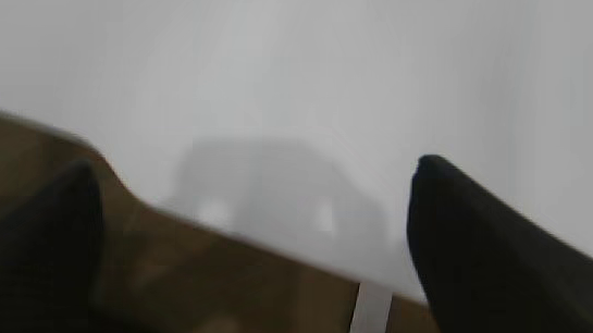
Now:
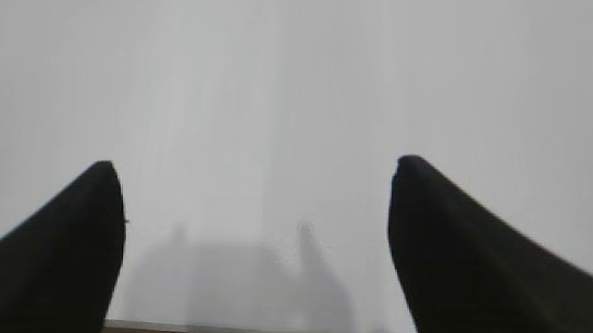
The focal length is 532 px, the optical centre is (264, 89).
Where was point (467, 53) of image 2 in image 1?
[556, 43]
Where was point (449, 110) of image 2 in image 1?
[521, 99]
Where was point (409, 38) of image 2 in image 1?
[499, 14]
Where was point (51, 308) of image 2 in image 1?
on the gripper
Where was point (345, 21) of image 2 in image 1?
out of view
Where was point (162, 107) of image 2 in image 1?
[235, 36]
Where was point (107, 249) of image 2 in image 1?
on the gripper
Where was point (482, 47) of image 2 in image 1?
[574, 39]
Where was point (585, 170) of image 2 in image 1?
out of view
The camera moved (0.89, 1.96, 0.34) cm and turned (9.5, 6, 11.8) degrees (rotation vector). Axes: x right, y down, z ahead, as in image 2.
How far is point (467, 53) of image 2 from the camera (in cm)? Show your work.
Match in image 1: (556, 43)
Lens distortion: small
With the camera's turn undone = (556, 43) rotated by (-9.5, -6, -11.8) degrees = (480, 81)
Disparity in y = 81 - 53 = 28 px
Pixels from centre = 81 - 89 = -8 px
Depth = (focal length * move down - pixels from centre * move ahead) / disparity = (532 * 1.96 - (-8) * 0.34) / 28 = (1042.72 - (-2.72)) / 28 = 1045.44 / 28 = 37.3 cm
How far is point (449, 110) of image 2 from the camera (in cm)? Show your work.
Match in image 1: (521, 99)
Lens distortion: small
With the camera's turn undone = (521, 99) rotated by (-9.5, -6, -11.8) degrees = (463, 140)
Disparity in y = 140 - 110 = 30 px
Pixels from centre = 140 - 89 = 51 px
Depth = (focal length * move down - pixels from centre * move ahead) / disparity = (532 * 1.96 - 51 * 0.34) / 30 = (1042.72 - 17.34) / 30 = 1025.38 / 30 = 34.2 cm
